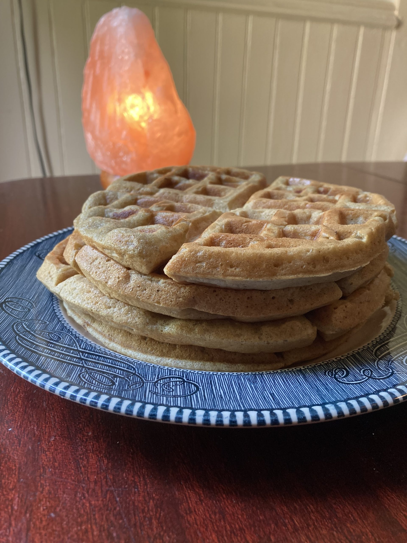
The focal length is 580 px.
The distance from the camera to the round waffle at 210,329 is twenty-nine centimetres.
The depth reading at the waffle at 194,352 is thirty centimetres.
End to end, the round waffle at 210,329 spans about seventeen centimetres.
